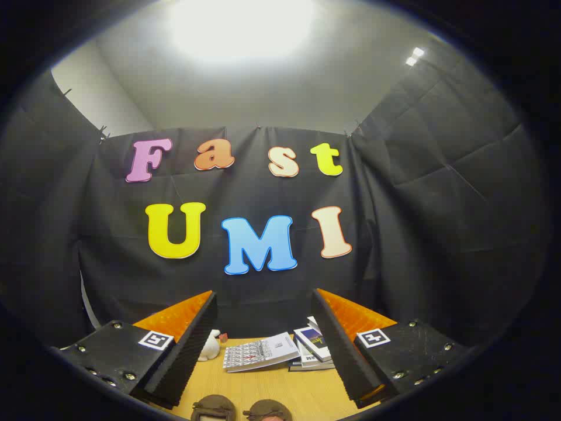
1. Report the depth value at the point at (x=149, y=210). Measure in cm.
About 80.6 centimeters.
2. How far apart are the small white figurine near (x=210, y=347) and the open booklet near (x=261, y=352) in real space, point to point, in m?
About 0.175 meters.
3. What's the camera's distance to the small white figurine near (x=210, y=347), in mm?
About 442 millimeters.
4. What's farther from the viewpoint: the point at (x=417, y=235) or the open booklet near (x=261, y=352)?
The point at (x=417, y=235).
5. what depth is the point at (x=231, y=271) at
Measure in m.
About 0.809 meters.
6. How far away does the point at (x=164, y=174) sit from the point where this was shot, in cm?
About 88.9 centimeters.
